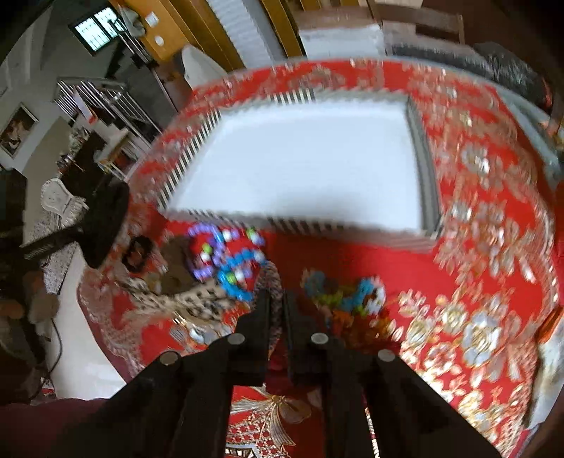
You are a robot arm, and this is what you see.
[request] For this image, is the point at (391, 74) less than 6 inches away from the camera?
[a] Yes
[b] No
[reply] b
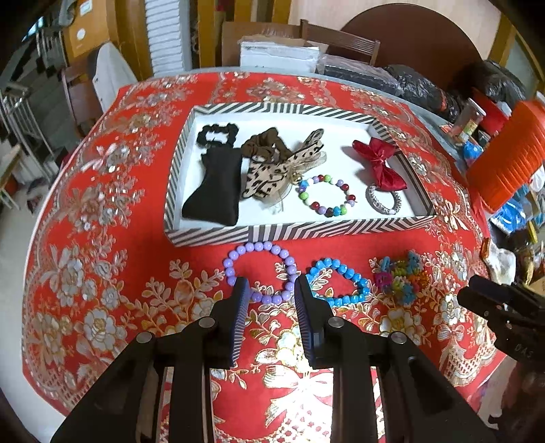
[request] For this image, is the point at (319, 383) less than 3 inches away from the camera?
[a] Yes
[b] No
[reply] b
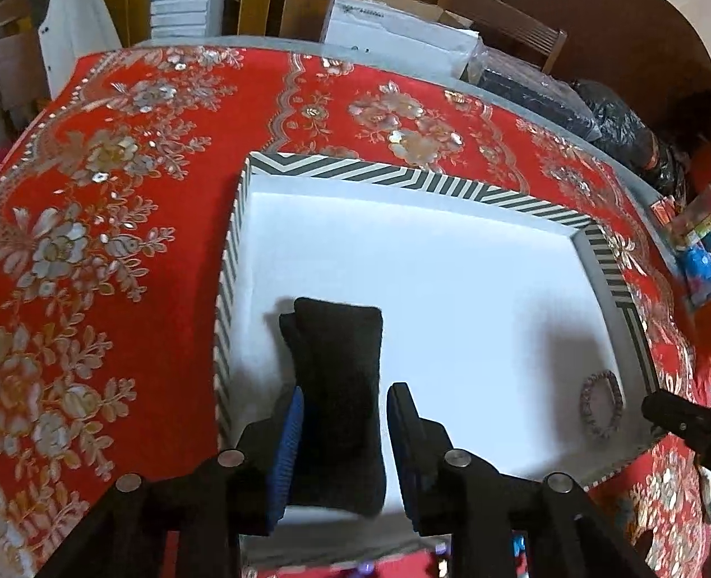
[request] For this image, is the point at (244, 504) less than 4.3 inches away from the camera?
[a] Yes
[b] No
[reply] a
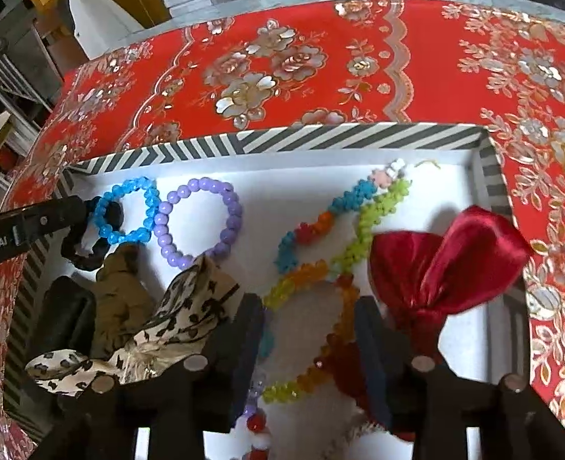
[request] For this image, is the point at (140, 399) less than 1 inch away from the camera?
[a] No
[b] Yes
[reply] a
